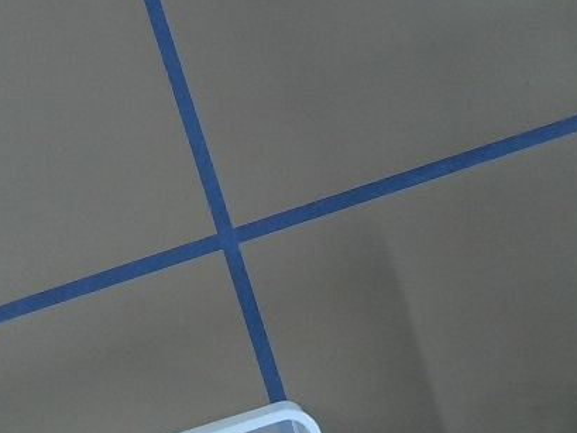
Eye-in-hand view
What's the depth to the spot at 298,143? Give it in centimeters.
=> ~40.3 cm.
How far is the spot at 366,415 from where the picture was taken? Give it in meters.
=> ~0.381 m.
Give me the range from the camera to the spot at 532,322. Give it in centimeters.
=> ~38.7 cm.
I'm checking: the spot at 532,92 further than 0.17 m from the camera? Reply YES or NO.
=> YES.
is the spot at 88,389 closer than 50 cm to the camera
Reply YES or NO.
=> YES.
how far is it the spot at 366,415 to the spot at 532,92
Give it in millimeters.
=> ~219 mm.
